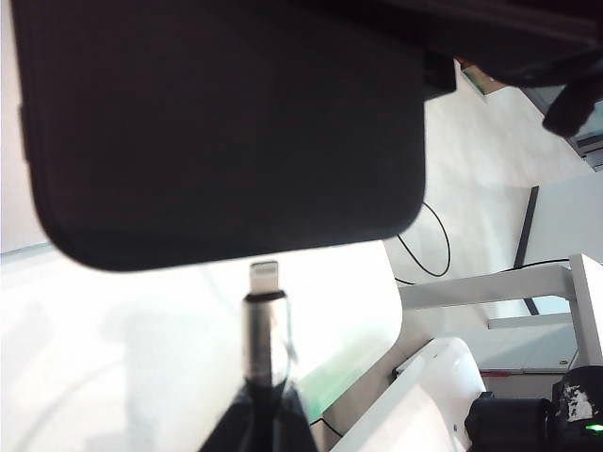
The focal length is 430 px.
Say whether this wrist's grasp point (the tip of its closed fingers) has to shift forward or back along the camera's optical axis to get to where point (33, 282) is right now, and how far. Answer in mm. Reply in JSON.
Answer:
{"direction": "forward", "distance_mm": 129}

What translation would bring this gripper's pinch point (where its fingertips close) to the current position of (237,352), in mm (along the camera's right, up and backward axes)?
(-42, -52, -211)

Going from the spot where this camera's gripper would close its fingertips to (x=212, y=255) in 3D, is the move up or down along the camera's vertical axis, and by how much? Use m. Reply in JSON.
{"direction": "up", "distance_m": 0.033}

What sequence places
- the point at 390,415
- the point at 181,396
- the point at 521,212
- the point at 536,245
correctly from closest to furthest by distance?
the point at 181,396 → the point at 390,415 → the point at 536,245 → the point at 521,212

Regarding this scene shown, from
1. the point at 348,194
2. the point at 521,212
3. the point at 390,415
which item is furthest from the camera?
the point at 521,212

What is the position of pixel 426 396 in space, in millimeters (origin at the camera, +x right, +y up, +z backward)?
(94, -137, -346)

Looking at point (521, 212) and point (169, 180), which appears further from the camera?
point (521, 212)

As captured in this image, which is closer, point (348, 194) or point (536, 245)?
point (348, 194)

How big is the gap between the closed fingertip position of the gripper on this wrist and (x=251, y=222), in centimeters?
4.1

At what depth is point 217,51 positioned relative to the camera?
0.075m

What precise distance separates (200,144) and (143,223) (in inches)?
0.65

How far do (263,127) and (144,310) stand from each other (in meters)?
0.218

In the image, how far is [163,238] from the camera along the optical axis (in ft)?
0.237

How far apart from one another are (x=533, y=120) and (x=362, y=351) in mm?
3632

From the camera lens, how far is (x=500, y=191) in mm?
2560

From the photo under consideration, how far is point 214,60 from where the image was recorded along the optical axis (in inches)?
2.96

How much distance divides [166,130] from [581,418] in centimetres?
35.7

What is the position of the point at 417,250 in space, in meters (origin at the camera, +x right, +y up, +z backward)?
(0.432, -0.095, -1.705)

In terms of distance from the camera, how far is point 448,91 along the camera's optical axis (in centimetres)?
13.2

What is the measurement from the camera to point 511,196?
2648 mm

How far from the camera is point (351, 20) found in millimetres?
89

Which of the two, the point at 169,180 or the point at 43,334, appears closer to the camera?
the point at 169,180

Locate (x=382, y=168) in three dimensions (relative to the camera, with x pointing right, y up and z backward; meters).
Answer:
(0.016, 0.013, -0.095)

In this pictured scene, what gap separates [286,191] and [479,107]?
285.4 cm

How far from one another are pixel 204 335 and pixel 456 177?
2051 mm

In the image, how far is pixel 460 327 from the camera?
165.0cm

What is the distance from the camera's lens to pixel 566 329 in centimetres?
101.5
